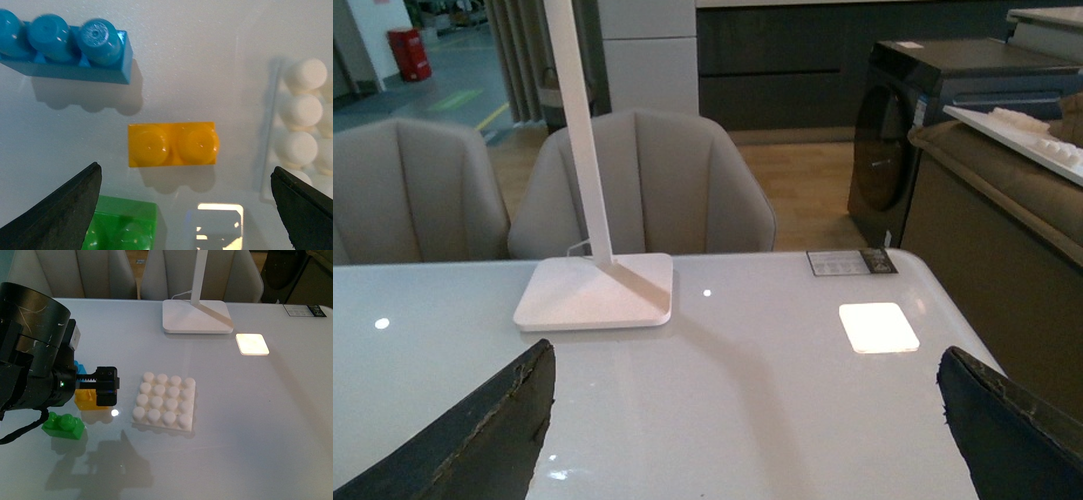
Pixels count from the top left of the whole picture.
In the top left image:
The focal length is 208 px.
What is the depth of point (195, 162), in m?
0.131
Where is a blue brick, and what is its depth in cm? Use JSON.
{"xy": [65, 46], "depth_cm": 13.6}
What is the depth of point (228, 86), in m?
0.196
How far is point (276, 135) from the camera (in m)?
0.183
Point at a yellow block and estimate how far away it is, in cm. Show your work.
Pixel: (173, 144)
Endpoints: (129, 145), (218, 142)
Size in the image = √((218 − 129)² + (145 − 142)²) = 89 px
Physical size ≈ 5.6 cm
Depth = focal length × physical size / size in the image = 208 × 5.6 / 89 = 13.1 cm
